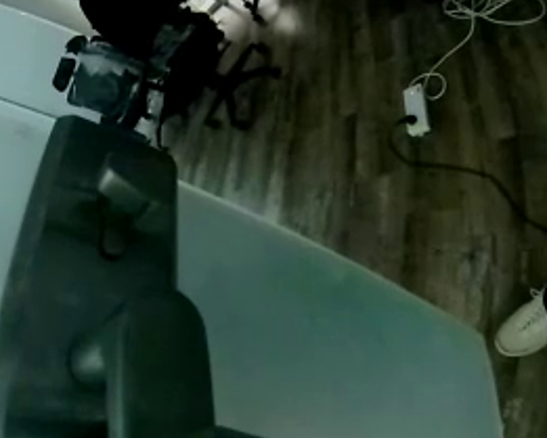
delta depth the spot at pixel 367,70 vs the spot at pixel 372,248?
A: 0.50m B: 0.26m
B
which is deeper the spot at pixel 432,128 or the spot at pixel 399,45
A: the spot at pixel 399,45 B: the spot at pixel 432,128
A
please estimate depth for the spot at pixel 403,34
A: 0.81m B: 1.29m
B
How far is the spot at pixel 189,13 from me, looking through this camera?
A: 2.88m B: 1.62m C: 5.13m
B
